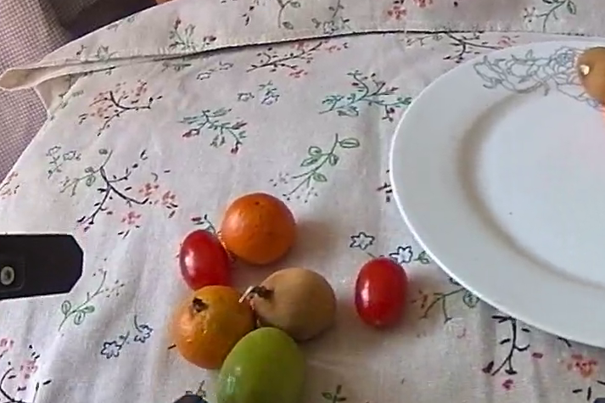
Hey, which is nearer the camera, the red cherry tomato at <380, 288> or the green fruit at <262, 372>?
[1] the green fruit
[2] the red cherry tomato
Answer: [1]
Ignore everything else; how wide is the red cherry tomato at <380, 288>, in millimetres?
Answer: 19 millimetres.
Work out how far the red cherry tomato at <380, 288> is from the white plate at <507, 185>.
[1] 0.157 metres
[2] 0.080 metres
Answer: [2]
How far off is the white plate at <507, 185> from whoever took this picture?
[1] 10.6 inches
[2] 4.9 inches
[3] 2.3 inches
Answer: [1]
